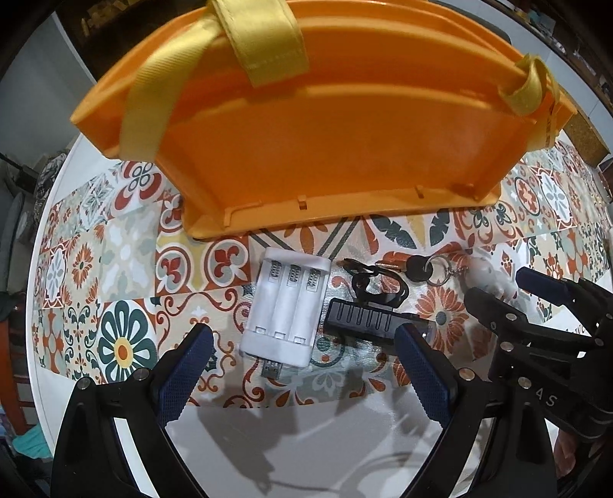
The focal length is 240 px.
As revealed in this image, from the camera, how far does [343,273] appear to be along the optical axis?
0.171 m

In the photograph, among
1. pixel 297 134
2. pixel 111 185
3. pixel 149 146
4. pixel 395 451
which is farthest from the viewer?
pixel 111 185

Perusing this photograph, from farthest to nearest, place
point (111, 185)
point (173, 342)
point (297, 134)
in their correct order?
point (111, 185) > point (173, 342) > point (297, 134)

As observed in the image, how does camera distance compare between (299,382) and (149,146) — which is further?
(299,382)

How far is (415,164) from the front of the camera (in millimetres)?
137

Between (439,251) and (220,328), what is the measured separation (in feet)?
0.600

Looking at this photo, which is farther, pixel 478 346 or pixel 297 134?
pixel 478 346

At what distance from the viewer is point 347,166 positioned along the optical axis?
0.451 feet

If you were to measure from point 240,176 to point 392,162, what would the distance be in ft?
0.315

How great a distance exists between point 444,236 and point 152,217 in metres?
0.276

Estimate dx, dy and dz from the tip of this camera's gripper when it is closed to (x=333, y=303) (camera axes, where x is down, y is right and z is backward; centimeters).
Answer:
(-0.9, 1.8, -0.7)

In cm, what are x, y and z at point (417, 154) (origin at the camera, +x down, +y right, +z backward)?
(-6.7, 7.2, -12.6)

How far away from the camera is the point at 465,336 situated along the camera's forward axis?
148 millimetres

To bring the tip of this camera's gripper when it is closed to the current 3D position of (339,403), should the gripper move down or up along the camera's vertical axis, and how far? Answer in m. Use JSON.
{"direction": "down", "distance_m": 0.066}

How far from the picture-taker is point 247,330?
150 millimetres

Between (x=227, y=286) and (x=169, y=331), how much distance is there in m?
0.065

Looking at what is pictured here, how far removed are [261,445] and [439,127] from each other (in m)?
0.239

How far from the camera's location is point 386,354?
0.152 metres

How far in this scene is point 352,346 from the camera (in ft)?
0.510

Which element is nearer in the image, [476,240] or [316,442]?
[316,442]

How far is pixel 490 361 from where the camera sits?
0.139m

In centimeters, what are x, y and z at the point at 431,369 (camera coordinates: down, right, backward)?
(4.1, 4.8, -7.2)

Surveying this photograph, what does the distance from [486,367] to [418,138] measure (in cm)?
18.3

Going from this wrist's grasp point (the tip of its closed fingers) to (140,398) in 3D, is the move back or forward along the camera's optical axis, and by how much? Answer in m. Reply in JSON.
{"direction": "back", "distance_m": 0.077}

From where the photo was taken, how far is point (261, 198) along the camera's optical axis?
0.540 feet

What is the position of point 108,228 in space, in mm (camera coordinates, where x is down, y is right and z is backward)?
(-38, -230, -205)

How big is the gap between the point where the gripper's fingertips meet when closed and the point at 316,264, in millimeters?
42
